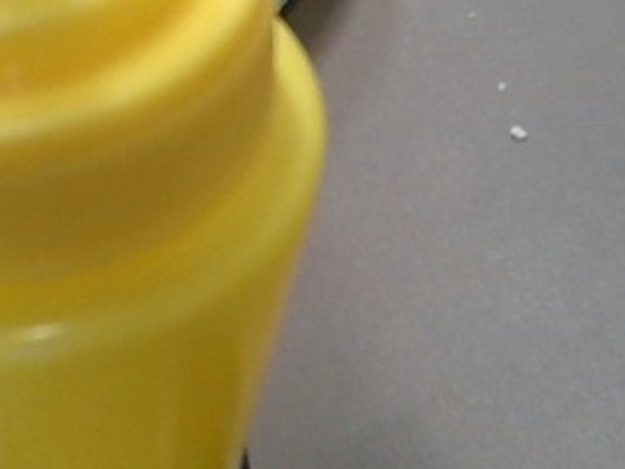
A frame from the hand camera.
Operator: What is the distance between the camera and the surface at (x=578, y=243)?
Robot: 0.220m
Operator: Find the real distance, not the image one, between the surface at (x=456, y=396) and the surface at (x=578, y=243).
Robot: 0.048m
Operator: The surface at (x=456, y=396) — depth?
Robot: 0.206m
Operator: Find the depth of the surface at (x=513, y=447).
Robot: 0.197m
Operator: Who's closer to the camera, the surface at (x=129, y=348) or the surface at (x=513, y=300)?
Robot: The surface at (x=129, y=348)
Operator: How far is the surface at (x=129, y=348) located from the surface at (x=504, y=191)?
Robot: 0.176m
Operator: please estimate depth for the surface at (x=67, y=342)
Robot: 0.069m
